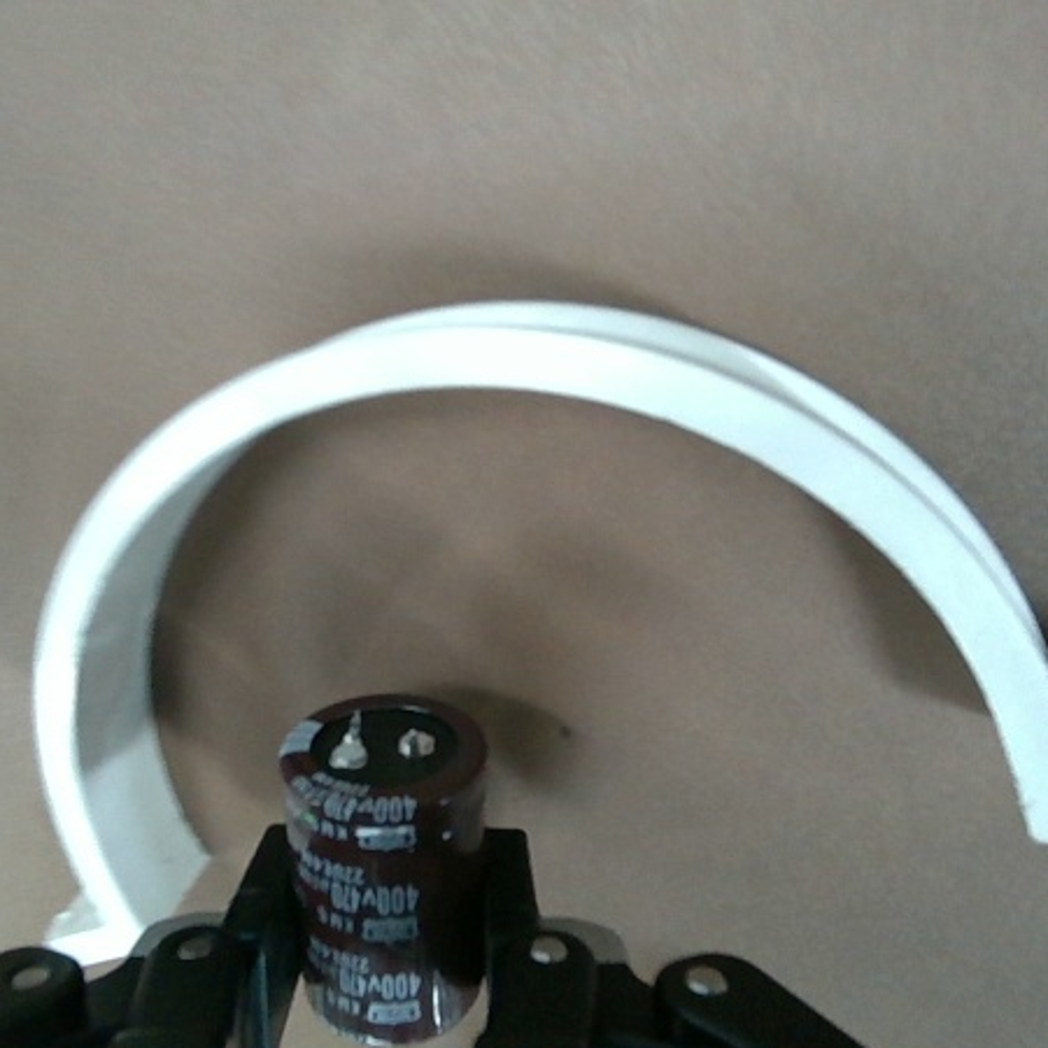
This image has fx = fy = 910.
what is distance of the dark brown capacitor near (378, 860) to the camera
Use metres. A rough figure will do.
0.13 m.

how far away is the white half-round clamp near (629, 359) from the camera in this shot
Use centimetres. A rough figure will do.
10 cm or so.

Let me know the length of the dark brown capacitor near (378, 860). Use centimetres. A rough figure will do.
5 cm, roughly.

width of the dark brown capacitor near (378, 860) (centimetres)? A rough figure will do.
Approximately 3 cm.

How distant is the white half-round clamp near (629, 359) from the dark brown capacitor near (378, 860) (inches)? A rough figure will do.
About 3 in.

